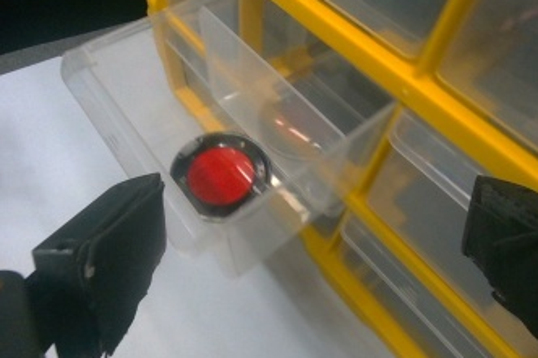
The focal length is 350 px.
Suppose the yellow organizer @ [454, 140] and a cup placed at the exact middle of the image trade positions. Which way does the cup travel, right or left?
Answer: Right.
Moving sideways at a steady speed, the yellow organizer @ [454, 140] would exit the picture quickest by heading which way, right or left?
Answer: Right.
